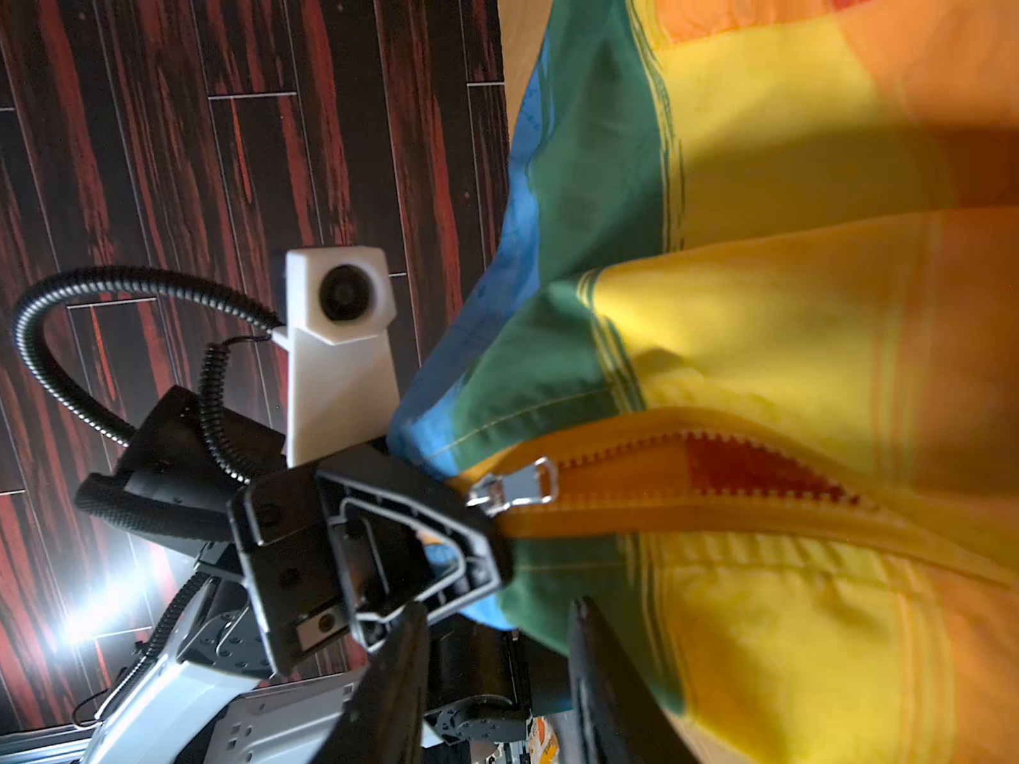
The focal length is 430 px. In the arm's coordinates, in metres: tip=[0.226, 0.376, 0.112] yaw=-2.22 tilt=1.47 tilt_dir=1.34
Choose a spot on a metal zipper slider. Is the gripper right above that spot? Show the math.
Metal zipper slider: at (528, 486)
Going straight down, the gripper lands at: (622, 603)
Error right in the image ≈ -0.025 m
Error up in the image ≈ 0.008 m
Image right, in the arm's axes = (cos(yaw), sin(yaw)) = (cos(-2.22), sin(-2.22)) = (-0.605, -0.797)
Image up, in the arm's axes = (-sin(yaw), cos(yaw)) = (0.797, -0.605)
Move = error right · image right + error up · image up = -0.025 · (-0.605, -0.797) + 0.008 · (0.797, -0.605) = (0.022, 0.015) m
Target = tip + move = (0.226, 0.376) + (0.022, 0.015) = (0.248, 0.391) m
Distance to move = √(0.022² + 0.015²) = 0.027 m
Lined up (within 0.02 m)? 0.027 ≥ 0.02, so no
